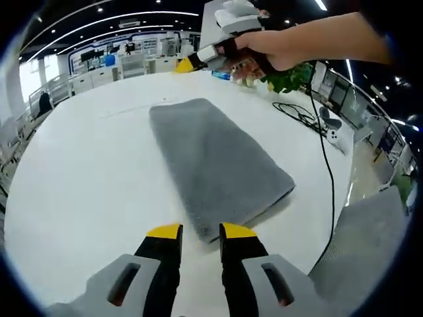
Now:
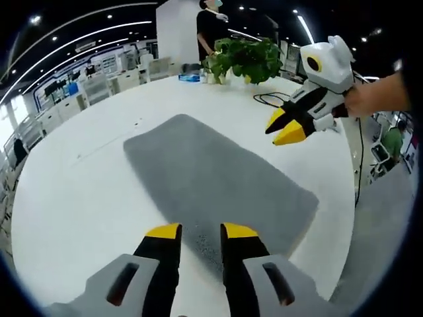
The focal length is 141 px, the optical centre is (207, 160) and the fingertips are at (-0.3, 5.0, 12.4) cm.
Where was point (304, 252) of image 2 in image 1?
[273, 224]
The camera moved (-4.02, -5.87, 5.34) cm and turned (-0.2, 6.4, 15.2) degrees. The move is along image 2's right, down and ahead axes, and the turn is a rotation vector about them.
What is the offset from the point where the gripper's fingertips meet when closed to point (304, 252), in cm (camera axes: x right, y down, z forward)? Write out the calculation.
Match in image 1: (273, 224)
Lens distortion: too large to triangulate
Depth ≈ 13.1 cm
Right of the camera ≈ 13.7 cm
Down from the camera ≈ 13.0 cm
From the fingertips = (right, down, depth) − fingertips = (13.7, 13.0, 13.1) − (-0.3, 5.0, 12.4) = (14.0, 8.0, 0.7) cm
Between the fingers? no
